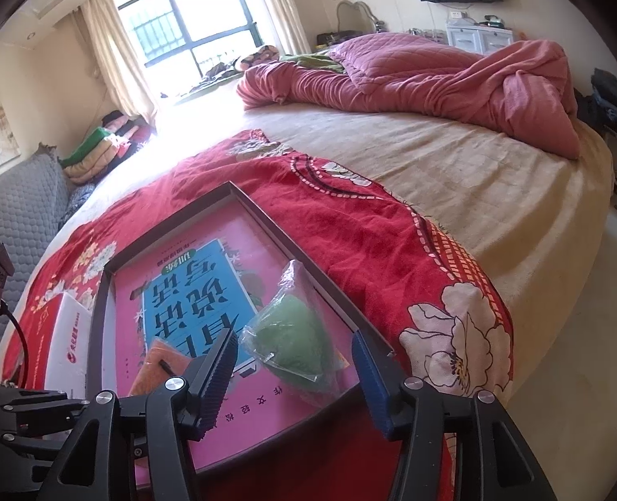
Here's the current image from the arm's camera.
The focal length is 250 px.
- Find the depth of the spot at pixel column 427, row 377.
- 11.7 cm
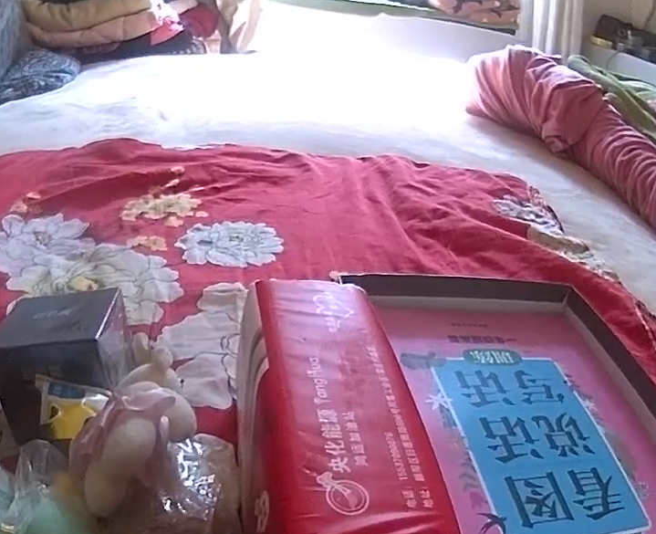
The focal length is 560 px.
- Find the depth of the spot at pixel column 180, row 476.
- 23.7 cm
